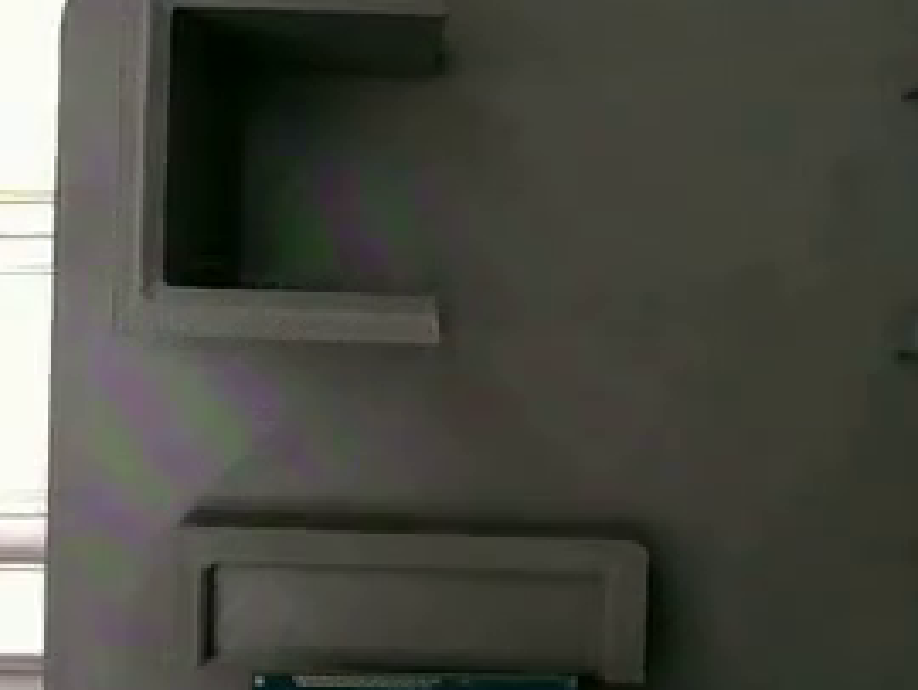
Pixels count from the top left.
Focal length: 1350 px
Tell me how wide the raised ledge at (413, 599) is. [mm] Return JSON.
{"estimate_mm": 17}
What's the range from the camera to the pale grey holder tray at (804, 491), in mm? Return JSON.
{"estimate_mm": 174}
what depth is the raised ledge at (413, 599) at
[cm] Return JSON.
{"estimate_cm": 16.6}
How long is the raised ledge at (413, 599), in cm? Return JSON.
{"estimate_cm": 5.7}
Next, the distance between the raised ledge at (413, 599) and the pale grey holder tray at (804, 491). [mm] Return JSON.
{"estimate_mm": 53}
